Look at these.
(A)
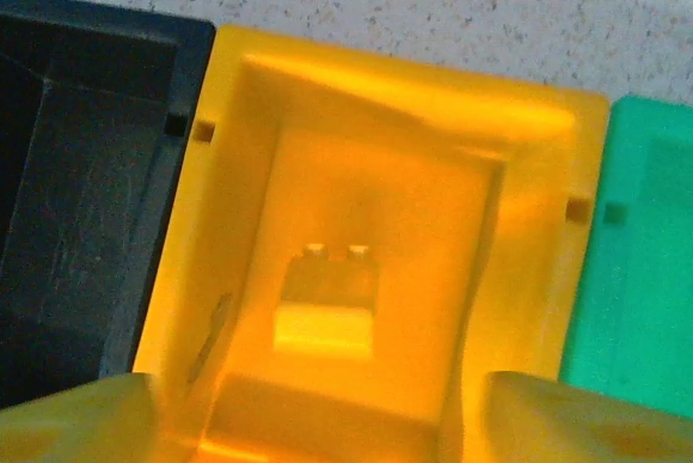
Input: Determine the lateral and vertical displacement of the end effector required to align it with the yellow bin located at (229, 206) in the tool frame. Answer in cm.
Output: 3 cm left, 0 cm up
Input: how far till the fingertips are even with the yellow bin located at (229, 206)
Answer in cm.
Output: About 8 cm
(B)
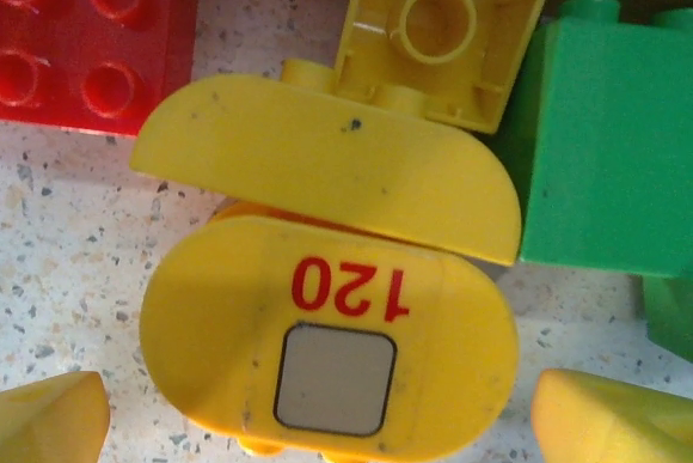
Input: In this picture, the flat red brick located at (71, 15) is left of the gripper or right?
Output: Left
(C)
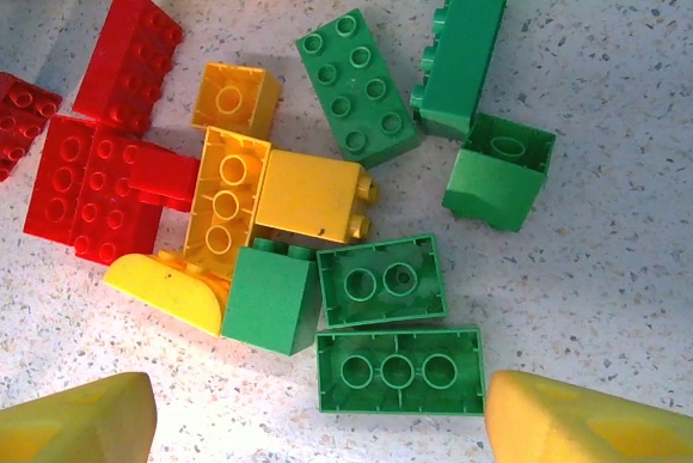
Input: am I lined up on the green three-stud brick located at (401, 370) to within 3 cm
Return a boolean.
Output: False
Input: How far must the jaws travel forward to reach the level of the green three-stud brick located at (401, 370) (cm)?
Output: About 7 cm
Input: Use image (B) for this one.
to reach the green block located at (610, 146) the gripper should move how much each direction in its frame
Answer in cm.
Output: 5 cm right, 5 cm up, 0 cm forward
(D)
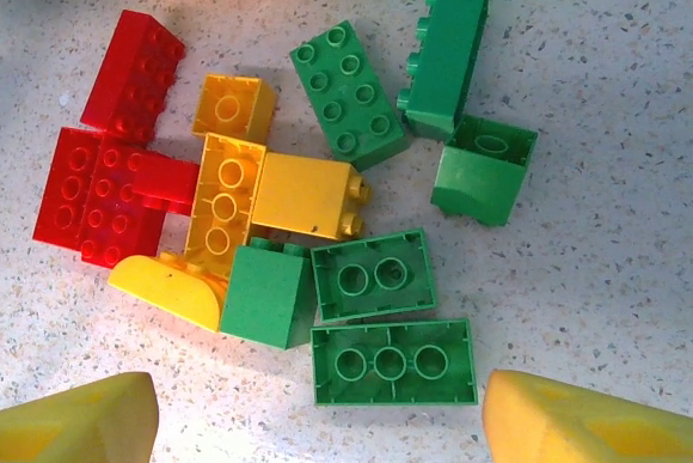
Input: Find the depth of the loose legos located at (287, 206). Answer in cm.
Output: About 20 cm
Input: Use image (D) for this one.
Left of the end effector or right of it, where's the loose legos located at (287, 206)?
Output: Left
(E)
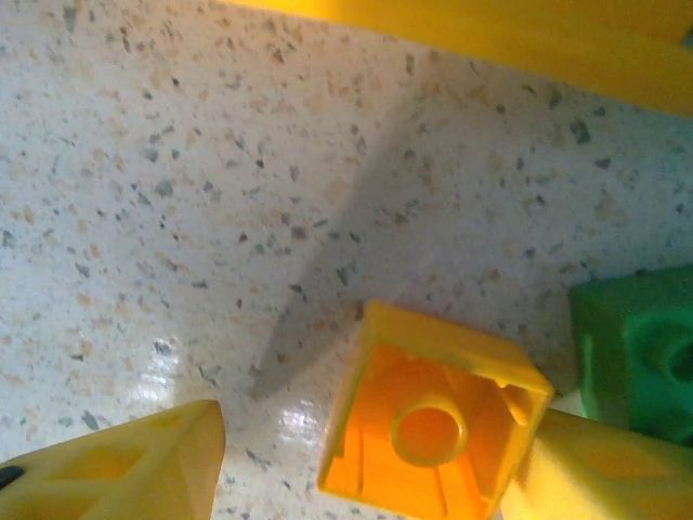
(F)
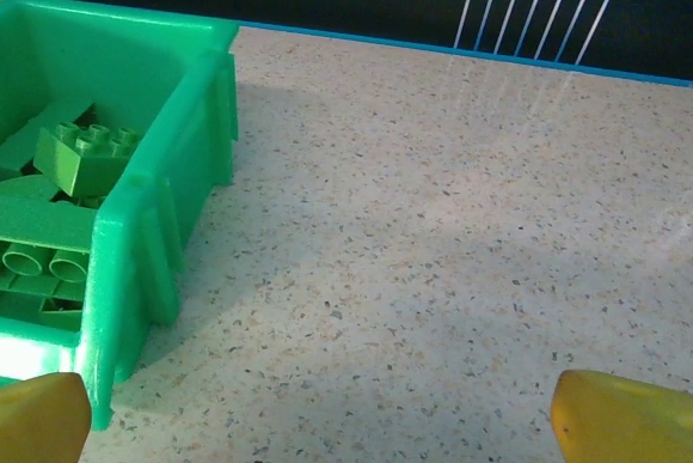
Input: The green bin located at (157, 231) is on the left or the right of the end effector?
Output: Left
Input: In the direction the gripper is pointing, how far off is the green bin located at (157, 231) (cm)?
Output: About 7 cm
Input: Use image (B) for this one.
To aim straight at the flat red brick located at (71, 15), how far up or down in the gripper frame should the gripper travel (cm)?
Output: 7 cm up
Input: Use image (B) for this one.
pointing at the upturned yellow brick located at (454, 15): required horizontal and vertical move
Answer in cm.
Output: 2 cm right, 7 cm up
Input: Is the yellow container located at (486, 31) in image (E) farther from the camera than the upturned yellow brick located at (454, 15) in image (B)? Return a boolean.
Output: False
